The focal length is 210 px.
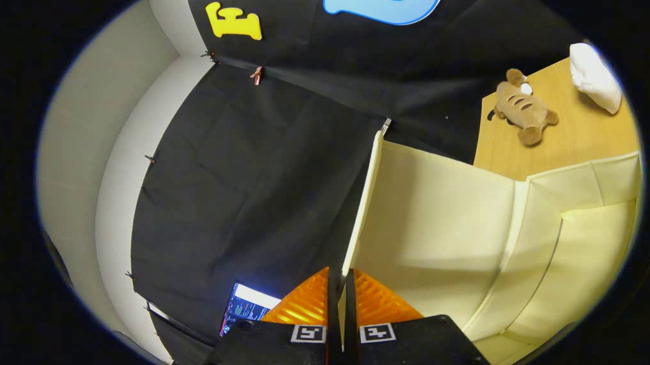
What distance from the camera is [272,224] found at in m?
0.845

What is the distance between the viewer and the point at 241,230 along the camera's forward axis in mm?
837

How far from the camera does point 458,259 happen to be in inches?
6.06

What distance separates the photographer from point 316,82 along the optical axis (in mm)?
935

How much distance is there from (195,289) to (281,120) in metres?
1.080

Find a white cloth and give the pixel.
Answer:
(595, 77)

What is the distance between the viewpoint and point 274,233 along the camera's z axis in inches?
32.97

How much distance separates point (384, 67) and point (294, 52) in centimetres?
42.0

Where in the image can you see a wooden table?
(573, 137)

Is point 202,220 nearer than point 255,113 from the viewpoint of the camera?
Yes

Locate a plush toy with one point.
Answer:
(523, 110)

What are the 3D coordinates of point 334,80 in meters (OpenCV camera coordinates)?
(0.036, -0.556, 0.883)

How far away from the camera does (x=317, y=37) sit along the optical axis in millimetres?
623

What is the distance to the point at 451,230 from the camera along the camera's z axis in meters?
0.161

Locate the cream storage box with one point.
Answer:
(567, 245)

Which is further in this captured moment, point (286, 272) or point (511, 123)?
point (286, 272)

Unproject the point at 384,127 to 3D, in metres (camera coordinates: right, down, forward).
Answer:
(0.270, -0.293, 0.908)

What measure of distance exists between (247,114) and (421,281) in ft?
3.539

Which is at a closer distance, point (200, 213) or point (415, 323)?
point (415, 323)

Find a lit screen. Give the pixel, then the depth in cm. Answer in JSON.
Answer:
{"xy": [244, 308], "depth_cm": 65.7}

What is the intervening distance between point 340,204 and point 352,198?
0.181 ft

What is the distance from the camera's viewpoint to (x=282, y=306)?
0.084 metres
